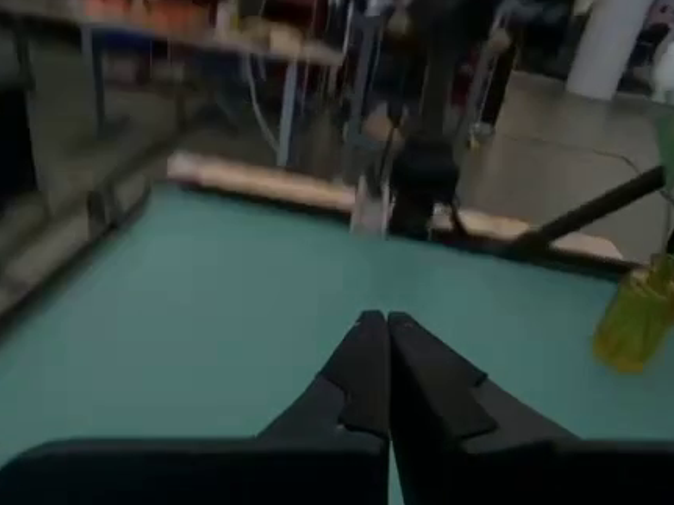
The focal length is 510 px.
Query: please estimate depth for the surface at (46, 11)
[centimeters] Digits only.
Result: 270
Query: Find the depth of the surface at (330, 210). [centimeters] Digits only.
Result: 76
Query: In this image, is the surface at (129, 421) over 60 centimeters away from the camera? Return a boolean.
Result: false
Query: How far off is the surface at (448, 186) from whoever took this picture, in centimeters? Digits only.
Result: 68
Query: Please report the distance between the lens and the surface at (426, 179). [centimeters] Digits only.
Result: 66
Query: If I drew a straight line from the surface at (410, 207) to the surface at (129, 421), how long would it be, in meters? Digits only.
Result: 0.44
